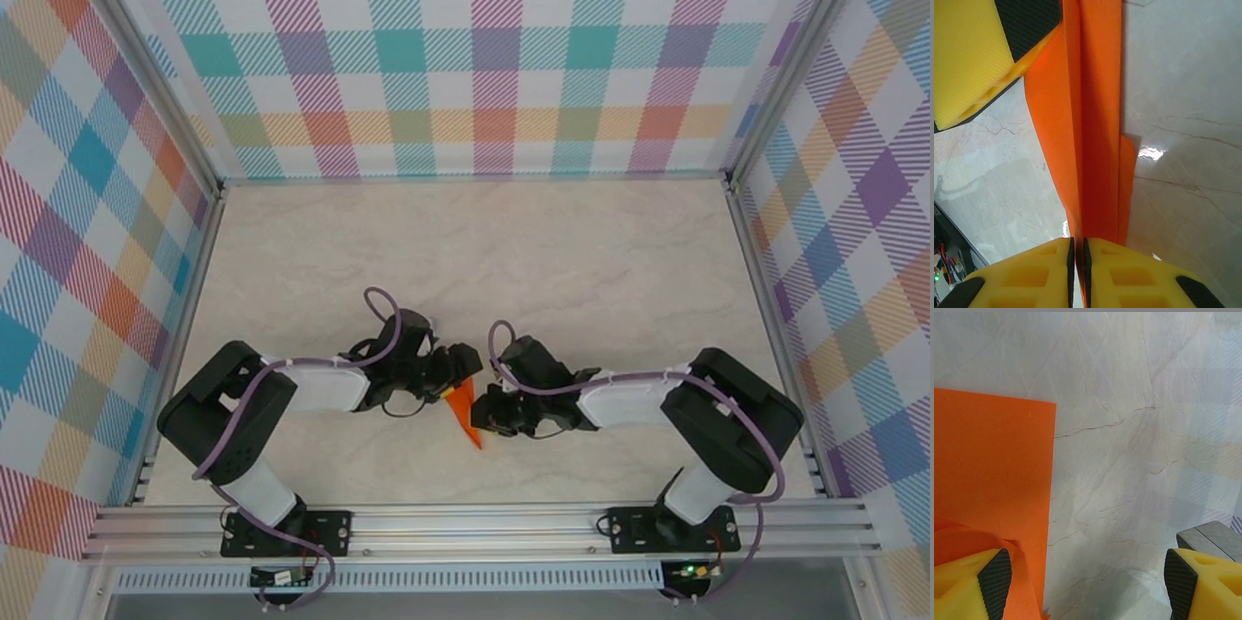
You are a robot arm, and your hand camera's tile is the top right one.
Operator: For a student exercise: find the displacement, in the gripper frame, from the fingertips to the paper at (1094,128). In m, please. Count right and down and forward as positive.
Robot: [+0.005, -0.043, +0.011]
